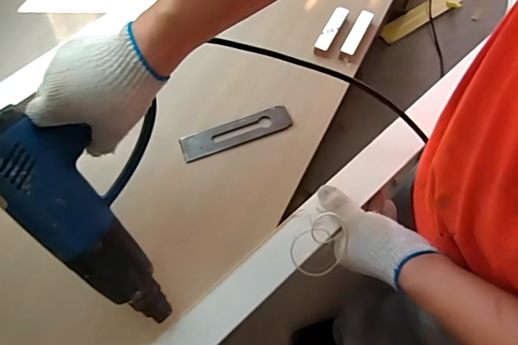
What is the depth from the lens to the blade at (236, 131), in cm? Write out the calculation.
Edge pixels: (181, 152), (290, 115)
Actual size across the view ≈ 16.1 cm
Size in pixels = sqrt((290 - 181)^2 + (152 - 115)^2) = 115 px
Focal length ≈ 440 px
Depth = focal length * actual size / size in pixels = 440 * 16.1 / 115 = 61.6 cm
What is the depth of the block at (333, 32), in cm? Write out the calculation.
Edge pixels: (344, 7), (318, 52)
Actual size across the view ≈ 7.9 cm
Size in pixels = sqrt((344 - 318)^2 + (52 - 7)^2) = 52 px
Depth = focal length * actual size / size in pixels = 440 * 7.9 / 52 = 66.8 cm
